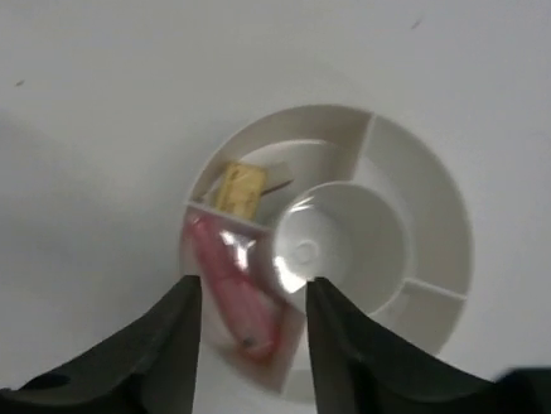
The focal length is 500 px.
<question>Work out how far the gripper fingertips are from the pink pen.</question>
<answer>approximately 10.2cm</answer>
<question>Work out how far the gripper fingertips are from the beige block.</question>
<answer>approximately 12.4cm</answer>
